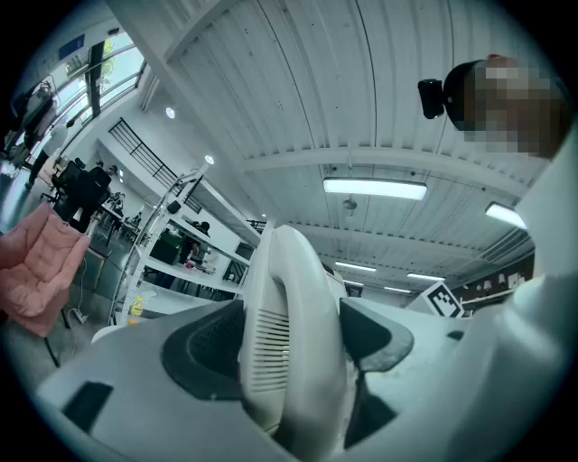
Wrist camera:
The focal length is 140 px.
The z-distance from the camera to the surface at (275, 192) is 268 cm.
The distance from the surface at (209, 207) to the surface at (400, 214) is 299 cm.
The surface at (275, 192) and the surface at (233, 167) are 97 cm apart.
